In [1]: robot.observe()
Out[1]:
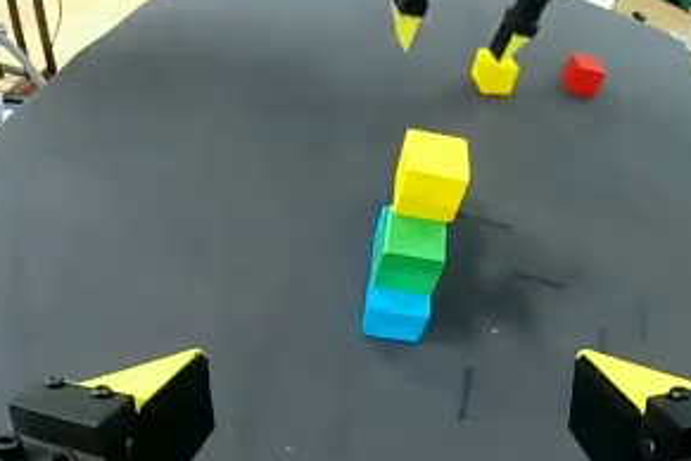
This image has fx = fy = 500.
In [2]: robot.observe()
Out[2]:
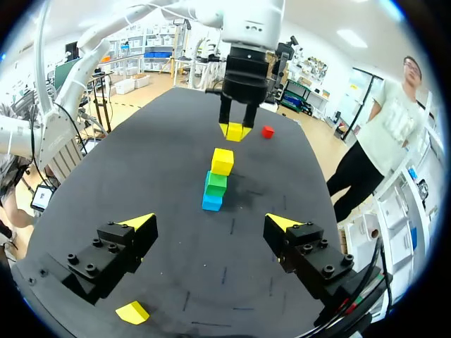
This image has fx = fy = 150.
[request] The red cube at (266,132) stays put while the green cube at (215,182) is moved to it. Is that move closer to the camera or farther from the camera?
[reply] farther
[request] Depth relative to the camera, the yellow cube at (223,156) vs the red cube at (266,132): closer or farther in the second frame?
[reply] closer
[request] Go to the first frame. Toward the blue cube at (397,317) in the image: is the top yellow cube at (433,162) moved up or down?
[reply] down
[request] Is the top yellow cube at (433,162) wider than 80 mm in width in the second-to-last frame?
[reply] no
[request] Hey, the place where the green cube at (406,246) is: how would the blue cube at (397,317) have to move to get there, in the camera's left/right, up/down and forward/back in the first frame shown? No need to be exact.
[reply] right by 5 mm / up by 38 mm / back by 12 mm
